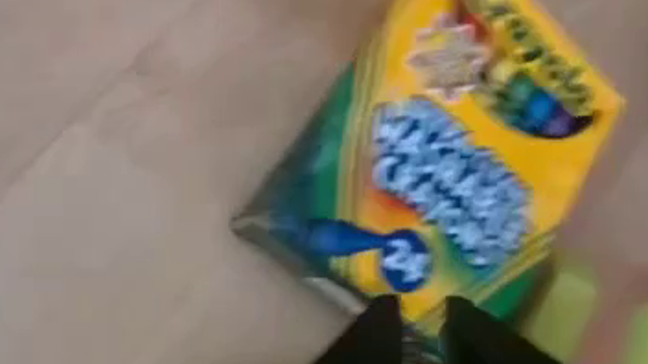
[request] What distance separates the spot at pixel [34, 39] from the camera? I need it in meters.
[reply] 0.147 m
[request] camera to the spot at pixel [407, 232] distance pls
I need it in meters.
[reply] 0.149 m
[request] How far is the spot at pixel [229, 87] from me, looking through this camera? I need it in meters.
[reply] 0.163 m
